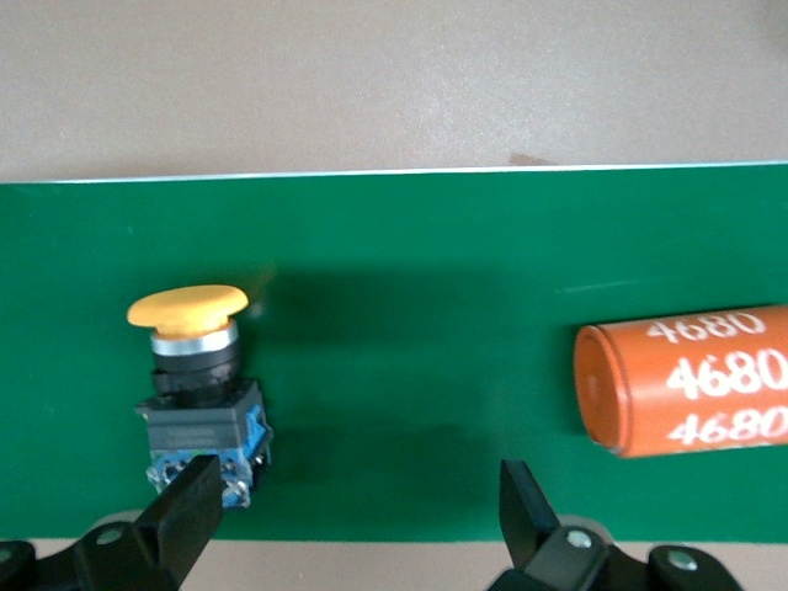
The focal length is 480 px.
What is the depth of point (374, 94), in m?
0.232
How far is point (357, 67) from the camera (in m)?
0.230
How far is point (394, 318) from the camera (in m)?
0.177
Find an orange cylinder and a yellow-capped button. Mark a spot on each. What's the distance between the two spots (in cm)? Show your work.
Orange cylinder: pixel (696, 382), depth ≈ 14.9 cm
Yellow-capped button: pixel (187, 313), depth ≈ 15.7 cm
Offset in the image plane ≈ 16.5 cm
Depth offset = 15.7 - 14.9 = 0.8 cm
Straight-line distance = √(offset in the image plane² + depth offset²) = √(16.5² + 0.8²) = 16.5 cm
